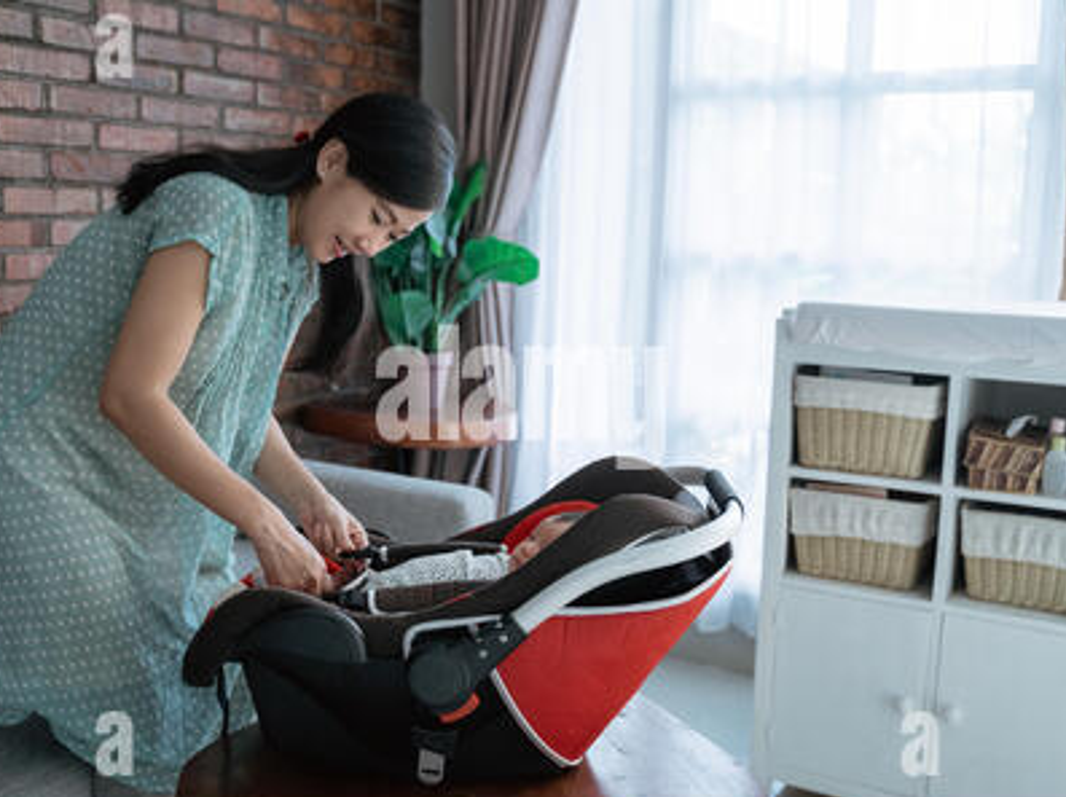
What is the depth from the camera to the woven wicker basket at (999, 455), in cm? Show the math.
Edge pixels: (961, 456), (1045, 455)
True span parallel to the image plane ≈ 15.3 cm
Span in pixels = √((1045 - 961)² + (456 - 455)²) = 84 px
Focal length ≈ 1110 px
Distance = focal length × true span / span in pixels = 1110 × 15.3 / 84 = 202.2 cm
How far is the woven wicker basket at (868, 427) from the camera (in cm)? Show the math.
Edge pixels: (794, 419), (938, 433)
True span parallel to the image plane ≈ 27.6 cm
Span in pixels = √((938 - 794)² + (433 - 419)²) = 145 px
Distance = focal length × true span / span in pixels = 1110 × 27.6 / 145 = 211.3 cm
